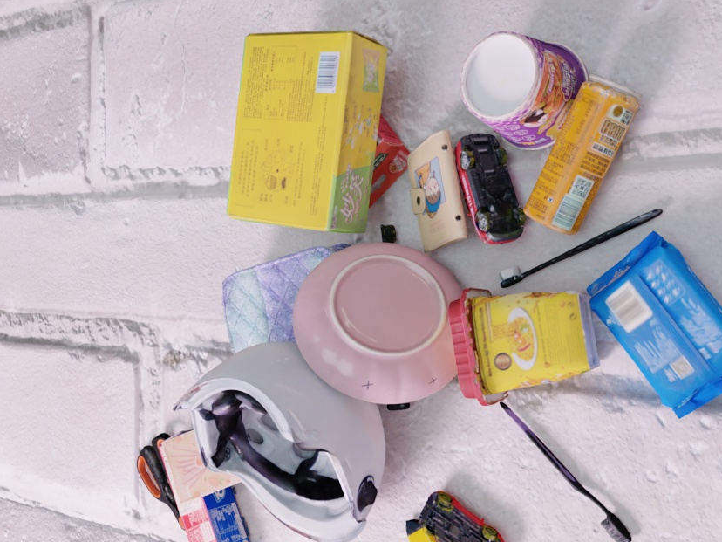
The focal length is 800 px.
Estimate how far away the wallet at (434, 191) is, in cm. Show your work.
Opposite edges: (425, 139), (445, 245)
Physical size ≈ 11.6 cm
Apparent size = √((445 - 425)² + (245 - 139)²) = 108 px
Depth = focal length · physical size / apparent size = 800 · 11.6 / 108 = 85.9 cm
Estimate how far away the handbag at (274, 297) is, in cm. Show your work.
Opposite edges: (232, 351), (346, 244)
Physical size ≈ 18.7 cm
Apparent size = √((346 - 232)² + (351 - 244)²) = 156 px
Depth = focal length · physical size / apparent size = 800 · 18.7 / 156 = 95.9 cm
